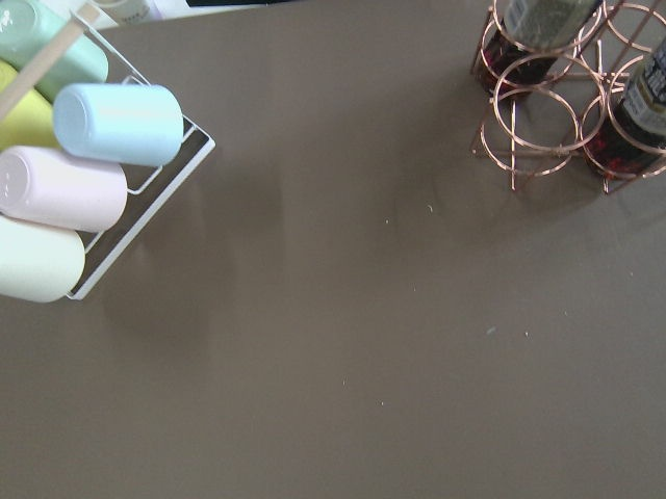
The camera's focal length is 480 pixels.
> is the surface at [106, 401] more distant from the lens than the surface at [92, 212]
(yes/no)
Yes.
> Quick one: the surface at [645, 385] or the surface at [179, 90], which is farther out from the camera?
surface at [179, 90]
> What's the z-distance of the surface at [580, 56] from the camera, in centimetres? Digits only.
50.1
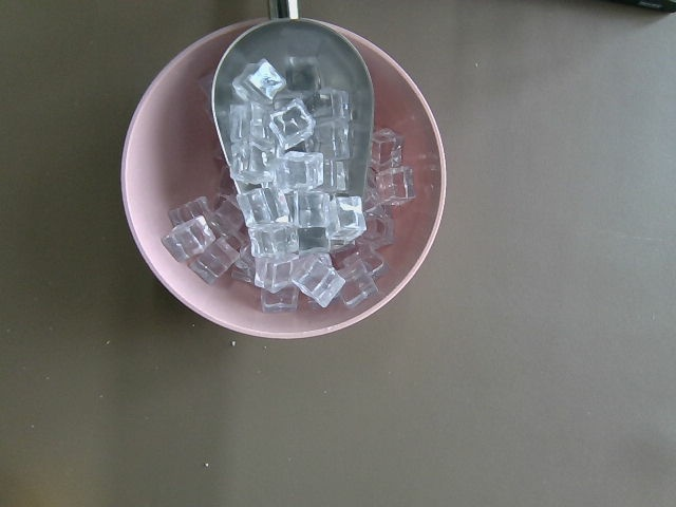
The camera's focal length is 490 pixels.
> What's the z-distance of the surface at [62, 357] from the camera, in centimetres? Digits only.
38.4
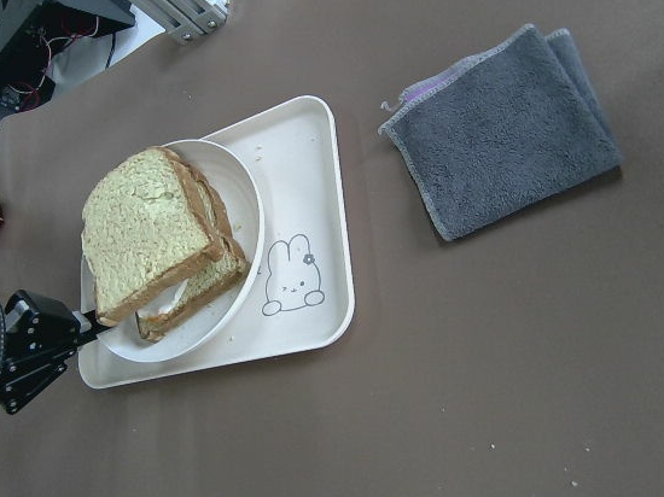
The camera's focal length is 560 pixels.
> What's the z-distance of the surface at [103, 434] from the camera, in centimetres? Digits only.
52.2
